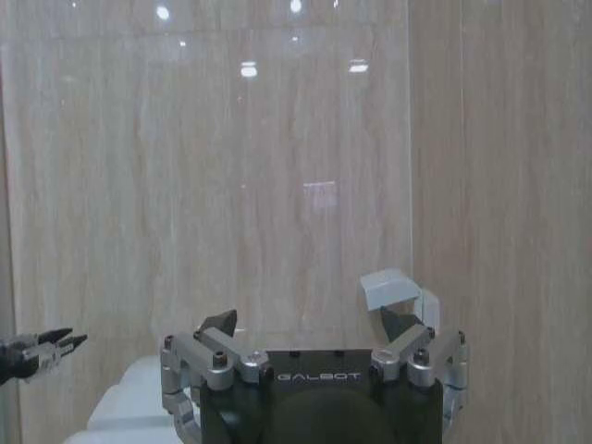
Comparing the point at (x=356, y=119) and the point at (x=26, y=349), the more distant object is the point at (x=356, y=119).
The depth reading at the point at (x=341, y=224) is 76.4 cm.
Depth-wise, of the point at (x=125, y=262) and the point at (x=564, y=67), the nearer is the point at (x=564, y=67).
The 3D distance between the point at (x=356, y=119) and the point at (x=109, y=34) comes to 66.7 cm.
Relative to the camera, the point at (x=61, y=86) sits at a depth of 78.1 cm.
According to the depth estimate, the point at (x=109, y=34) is 77.9 cm from the camera.
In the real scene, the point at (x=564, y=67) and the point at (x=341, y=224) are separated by 49.6 cm, point to point.
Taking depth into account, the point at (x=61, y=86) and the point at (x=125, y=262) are 38.8 cm apart.
